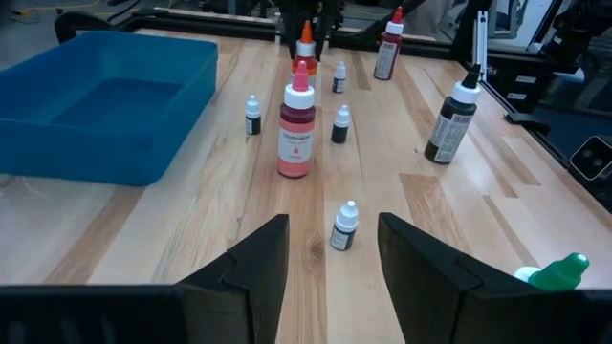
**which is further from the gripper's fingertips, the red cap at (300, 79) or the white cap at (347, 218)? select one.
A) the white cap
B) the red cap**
B

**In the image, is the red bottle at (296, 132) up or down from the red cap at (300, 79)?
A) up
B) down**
B

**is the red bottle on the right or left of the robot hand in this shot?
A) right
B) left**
B

